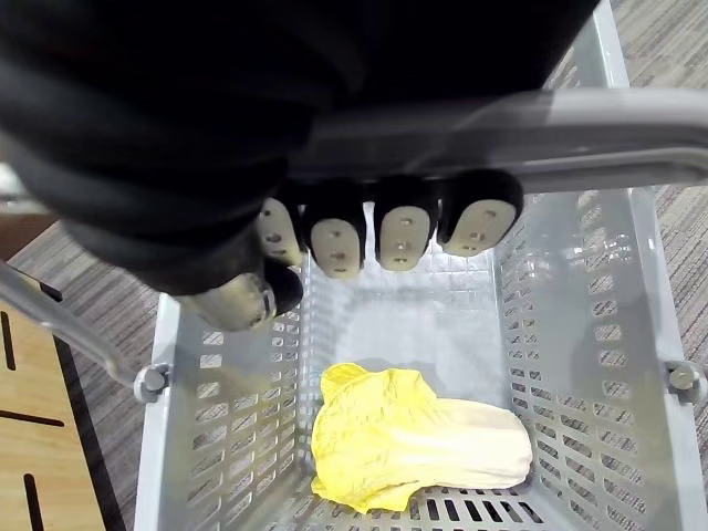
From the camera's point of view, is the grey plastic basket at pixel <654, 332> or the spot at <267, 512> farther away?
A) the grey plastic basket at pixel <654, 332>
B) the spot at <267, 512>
B)
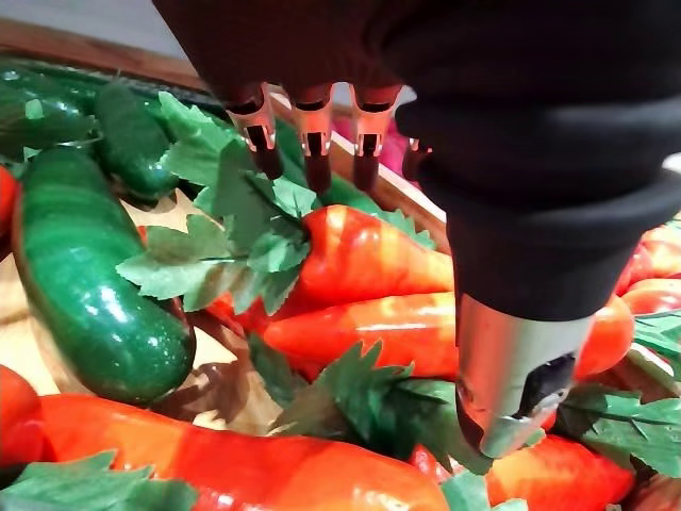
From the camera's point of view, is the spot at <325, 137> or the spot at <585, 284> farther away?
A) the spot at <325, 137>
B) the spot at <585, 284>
A)
